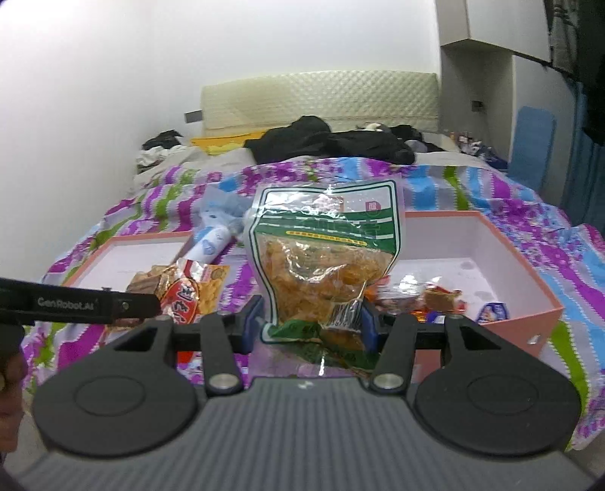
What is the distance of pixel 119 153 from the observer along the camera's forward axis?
62.31 inches

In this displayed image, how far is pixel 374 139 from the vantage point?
1.093m

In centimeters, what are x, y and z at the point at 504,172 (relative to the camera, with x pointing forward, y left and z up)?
(158.4, -138.0, 42.9)

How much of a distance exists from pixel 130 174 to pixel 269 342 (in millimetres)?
2106

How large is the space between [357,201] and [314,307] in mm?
75

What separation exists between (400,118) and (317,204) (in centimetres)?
200.7

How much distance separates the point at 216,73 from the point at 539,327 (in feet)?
7.778

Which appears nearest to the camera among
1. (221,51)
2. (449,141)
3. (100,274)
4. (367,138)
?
(100,274)

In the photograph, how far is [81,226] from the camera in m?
1.248

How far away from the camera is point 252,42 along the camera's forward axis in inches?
69.29

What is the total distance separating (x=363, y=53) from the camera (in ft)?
5.741

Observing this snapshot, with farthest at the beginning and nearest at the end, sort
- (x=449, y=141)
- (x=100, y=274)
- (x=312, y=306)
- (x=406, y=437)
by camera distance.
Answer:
(x=449, y=141) > (x=100, y=274) > (x=312, y=306) > (x=406, y=437)

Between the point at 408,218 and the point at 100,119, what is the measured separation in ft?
6.134

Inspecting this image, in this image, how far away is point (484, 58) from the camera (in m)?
1.523

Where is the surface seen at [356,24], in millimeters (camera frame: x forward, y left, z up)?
(1646, -363, 1561)

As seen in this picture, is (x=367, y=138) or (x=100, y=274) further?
(x=367, y=138)

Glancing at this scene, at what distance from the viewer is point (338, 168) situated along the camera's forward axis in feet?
2.876

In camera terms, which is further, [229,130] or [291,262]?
[229,130]

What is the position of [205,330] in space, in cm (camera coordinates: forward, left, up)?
(8.1, 3.2, -3.1)

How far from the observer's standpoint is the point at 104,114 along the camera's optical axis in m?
1.366

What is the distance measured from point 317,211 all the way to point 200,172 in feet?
3.150

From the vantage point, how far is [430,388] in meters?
0.051

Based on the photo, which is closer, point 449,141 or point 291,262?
point 291,262
